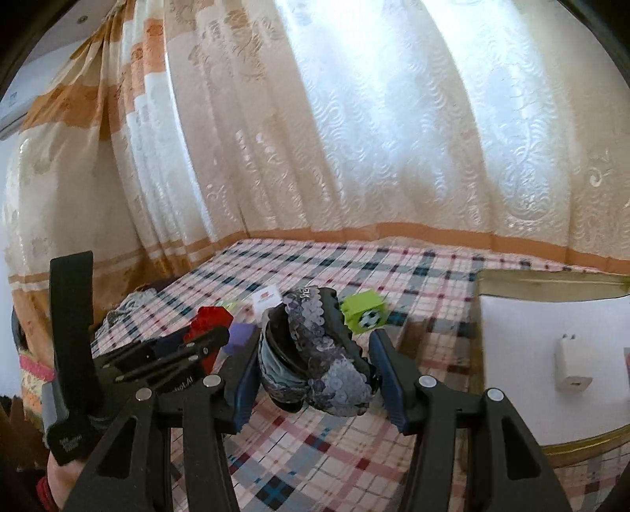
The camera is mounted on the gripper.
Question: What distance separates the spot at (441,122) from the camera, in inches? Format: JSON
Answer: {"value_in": 10.3}

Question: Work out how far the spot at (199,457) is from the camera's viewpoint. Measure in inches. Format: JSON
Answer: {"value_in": 1.7}

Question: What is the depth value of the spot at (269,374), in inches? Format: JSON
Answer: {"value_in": 3.6}

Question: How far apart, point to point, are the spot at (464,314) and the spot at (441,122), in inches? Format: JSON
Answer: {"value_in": 10.3}

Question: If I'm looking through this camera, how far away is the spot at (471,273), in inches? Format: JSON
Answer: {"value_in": 11.8}

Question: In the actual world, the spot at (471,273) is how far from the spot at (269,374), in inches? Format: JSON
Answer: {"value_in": 12.7}

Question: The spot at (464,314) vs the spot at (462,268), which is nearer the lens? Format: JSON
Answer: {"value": "spot at (464,314)"}

